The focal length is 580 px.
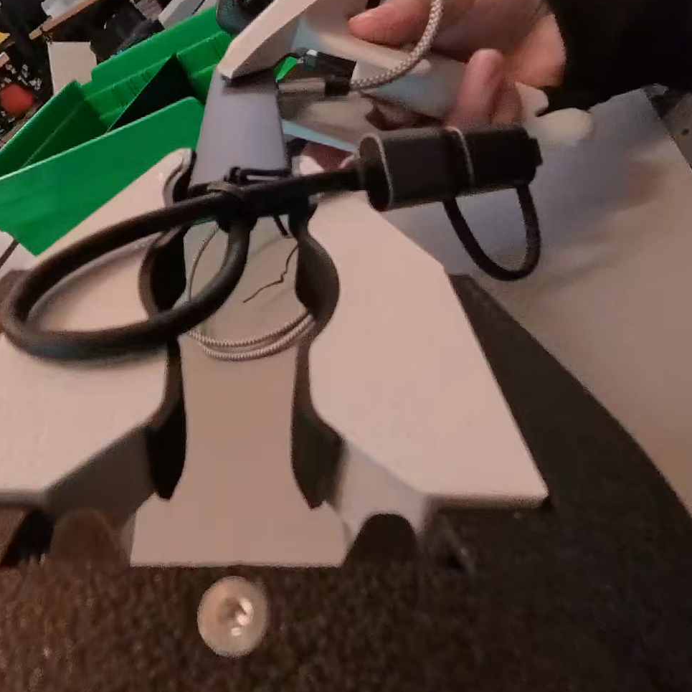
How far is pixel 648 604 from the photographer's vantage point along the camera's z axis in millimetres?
67

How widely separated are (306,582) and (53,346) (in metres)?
0.044

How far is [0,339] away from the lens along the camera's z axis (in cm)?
7.7

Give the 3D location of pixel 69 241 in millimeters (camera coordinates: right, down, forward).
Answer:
(-48, -18, 92)

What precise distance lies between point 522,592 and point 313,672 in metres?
0.023

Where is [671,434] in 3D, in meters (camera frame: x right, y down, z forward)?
(0.098, 0.023, 0.214)

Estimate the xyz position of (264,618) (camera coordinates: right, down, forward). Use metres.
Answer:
(-0.008, 0.023, 0.057)

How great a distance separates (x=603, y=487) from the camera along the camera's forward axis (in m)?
0.076

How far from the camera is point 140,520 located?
0.910 feet

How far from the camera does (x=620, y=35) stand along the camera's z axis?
249mm

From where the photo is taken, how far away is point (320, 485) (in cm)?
8.0

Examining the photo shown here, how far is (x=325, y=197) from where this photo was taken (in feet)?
0.373

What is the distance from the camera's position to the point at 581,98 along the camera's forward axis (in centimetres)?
26.6

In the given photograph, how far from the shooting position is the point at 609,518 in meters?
0.073
